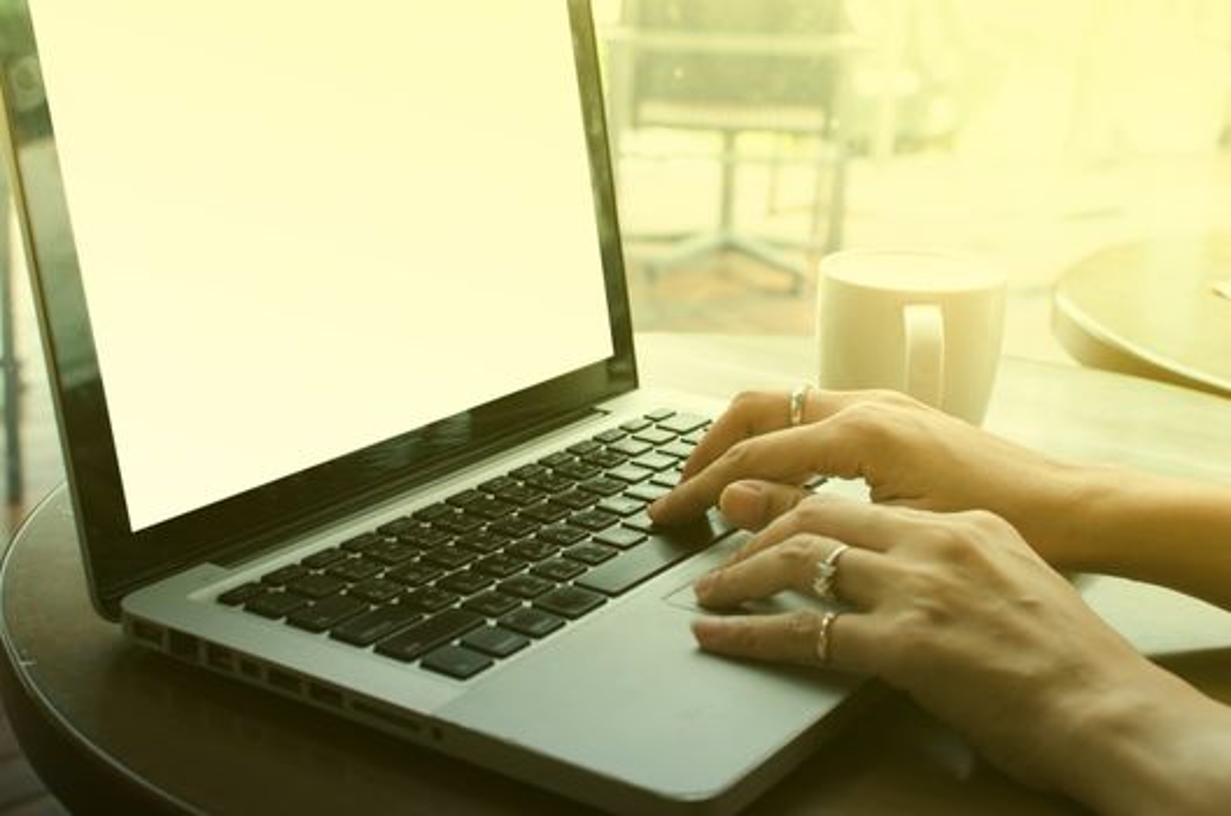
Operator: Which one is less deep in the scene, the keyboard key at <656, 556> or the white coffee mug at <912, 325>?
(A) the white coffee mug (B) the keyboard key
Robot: (B)
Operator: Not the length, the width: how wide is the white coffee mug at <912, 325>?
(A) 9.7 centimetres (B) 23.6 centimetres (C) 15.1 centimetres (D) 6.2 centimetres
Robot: (A)
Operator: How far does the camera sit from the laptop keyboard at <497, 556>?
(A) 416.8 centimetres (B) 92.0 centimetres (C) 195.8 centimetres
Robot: (B)
